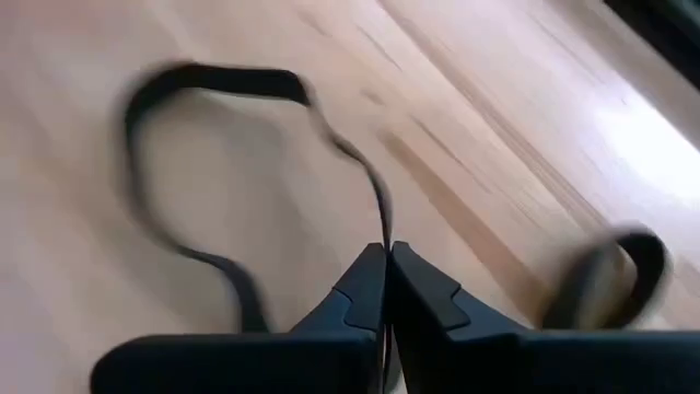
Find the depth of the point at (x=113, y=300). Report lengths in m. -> Looks like 0.126 m.
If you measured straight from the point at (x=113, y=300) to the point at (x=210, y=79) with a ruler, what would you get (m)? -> Looks like 0.094 m.
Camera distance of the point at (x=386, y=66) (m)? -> About 0.160 m from the camera.
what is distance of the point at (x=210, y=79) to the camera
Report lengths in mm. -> Roughly 151 mm.
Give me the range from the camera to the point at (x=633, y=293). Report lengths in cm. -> Looks like 13.0 cm.
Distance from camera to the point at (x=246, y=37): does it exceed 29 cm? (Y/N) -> N
